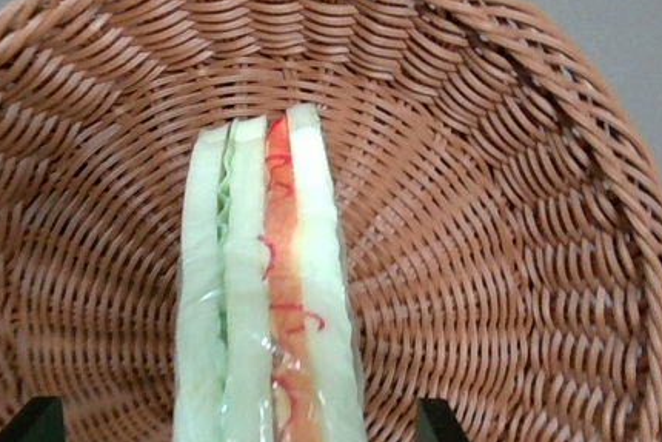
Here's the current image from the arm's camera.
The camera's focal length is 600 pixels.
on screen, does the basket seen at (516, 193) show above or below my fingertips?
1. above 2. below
1
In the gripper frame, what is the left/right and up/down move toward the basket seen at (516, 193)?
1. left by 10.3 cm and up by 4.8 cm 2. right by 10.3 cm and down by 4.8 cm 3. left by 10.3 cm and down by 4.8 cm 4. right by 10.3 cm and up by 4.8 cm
4
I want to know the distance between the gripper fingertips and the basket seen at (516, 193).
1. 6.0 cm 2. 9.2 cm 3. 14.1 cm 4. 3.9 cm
3
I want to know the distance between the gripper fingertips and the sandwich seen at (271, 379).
1.4 cm.
